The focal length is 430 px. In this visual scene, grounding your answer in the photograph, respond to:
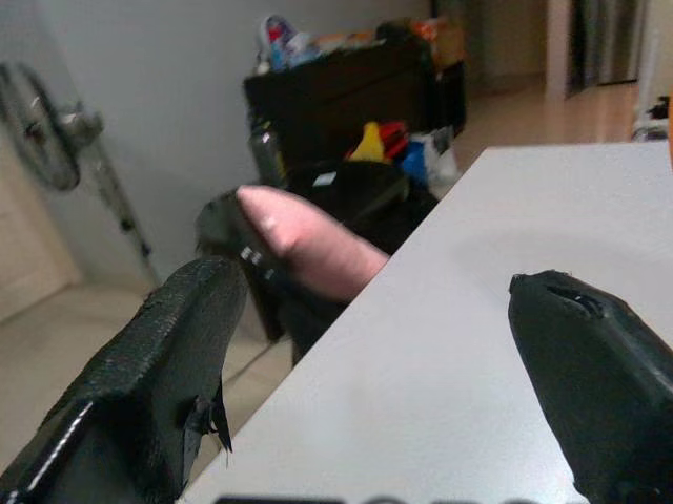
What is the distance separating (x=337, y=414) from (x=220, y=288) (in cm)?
24.2

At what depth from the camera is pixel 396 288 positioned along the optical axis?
1.403 feet

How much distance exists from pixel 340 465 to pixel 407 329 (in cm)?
13.4

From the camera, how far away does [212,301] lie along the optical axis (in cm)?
8.1

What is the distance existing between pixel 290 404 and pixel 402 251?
0.23 meters

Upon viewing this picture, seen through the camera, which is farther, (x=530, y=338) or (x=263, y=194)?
(x=263, y=194)

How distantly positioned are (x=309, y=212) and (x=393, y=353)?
473 mm

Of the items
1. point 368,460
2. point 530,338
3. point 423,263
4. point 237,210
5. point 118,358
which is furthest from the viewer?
point 237,210

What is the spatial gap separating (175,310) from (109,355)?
0.01 m

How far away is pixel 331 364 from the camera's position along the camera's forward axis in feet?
1.15

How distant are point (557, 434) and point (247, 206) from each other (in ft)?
2.45

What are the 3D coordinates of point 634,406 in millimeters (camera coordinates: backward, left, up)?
(-63, -43, -23)

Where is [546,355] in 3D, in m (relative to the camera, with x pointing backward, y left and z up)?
(-0.086, -0.041, -0.021)

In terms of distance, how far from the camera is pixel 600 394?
7.0cm

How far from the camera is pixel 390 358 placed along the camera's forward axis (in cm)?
33.8

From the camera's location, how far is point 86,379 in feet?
0.20

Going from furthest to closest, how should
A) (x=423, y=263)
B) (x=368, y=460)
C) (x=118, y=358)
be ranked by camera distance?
(x=423, y=263) → (x=368, y=460) → (x=118, y=358)

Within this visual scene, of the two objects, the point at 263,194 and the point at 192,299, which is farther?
the point at 263,194

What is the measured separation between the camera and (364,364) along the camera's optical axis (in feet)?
1.11

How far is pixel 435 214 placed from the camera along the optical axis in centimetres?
55.2

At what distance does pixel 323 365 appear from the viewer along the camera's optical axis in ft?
1.15

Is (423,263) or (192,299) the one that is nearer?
(192,299)

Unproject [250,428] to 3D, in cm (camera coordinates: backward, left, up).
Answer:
(-30.9, 6.7, -12.8)
